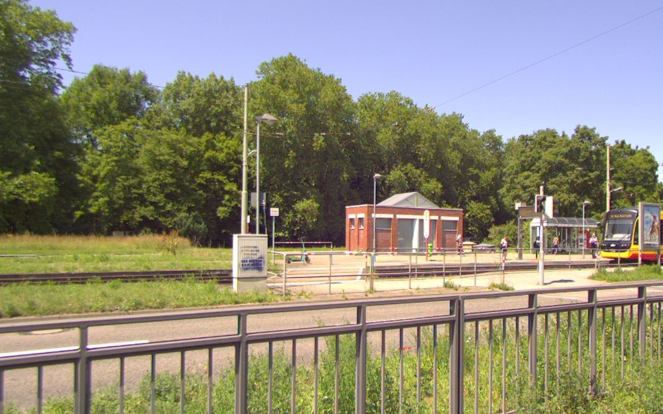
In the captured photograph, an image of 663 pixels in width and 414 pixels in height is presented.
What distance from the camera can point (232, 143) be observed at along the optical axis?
5269 centimetres

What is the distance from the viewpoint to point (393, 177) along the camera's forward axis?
68.0m

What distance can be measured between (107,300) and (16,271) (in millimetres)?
9161

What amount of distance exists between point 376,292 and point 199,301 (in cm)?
437

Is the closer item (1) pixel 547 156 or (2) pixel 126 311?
(2) pixel 126 311

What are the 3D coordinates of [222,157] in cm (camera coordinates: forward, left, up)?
(5158, 1129, 495)

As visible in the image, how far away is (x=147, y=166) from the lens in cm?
4984

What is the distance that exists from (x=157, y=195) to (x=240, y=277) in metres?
39.3

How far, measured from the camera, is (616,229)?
2982cm

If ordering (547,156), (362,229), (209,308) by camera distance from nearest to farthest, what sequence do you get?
(209,308) < (362,229) < (547,156)

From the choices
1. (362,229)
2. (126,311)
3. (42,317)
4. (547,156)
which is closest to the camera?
(42,317)

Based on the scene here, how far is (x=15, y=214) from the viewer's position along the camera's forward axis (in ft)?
128

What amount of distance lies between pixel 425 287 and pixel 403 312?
3.93 meters

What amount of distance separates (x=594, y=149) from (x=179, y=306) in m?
61.7

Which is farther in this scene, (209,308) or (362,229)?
(362,229)

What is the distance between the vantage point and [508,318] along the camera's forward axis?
28.0 feet

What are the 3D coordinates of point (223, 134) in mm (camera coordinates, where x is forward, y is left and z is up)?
(53993, 11785, 7526)

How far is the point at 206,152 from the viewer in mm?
51484

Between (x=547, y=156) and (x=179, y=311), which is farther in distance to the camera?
(x=547, y=156)

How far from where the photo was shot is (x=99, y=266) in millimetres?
17897

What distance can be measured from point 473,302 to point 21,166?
40.3 m

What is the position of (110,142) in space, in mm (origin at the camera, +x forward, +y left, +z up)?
(59084, 25937, 7204)

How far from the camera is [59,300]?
955 cm
